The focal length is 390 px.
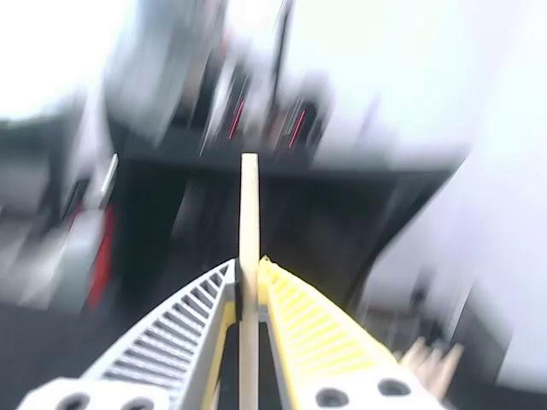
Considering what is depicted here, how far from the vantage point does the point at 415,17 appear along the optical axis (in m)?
1.123

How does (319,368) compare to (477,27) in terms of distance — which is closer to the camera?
(319,368)

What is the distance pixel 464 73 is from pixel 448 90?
0.199 feet

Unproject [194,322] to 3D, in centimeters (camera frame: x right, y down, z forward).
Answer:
(-1.7, 3.0, 9.6)

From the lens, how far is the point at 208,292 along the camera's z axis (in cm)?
11.2

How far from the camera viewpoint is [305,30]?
1176mm

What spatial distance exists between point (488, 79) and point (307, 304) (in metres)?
1.188

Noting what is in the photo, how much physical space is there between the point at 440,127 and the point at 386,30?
327 millimetres

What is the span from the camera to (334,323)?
0.096m

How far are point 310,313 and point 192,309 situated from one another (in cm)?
3.1

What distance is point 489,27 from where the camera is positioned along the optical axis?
3.462 feet

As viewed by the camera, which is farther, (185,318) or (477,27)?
(477,27)

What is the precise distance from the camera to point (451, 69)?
110.2 centimetres

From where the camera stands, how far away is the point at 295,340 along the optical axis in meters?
0.091

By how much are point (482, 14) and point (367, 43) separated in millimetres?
311

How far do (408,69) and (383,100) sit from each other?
0.359 ft

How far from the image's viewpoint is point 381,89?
1160 millimetres

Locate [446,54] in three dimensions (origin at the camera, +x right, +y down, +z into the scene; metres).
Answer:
(0.516, -0.413, 1.104)

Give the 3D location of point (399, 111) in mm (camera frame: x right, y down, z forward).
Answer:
(401, -262, 1154)

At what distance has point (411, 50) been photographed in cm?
113.1
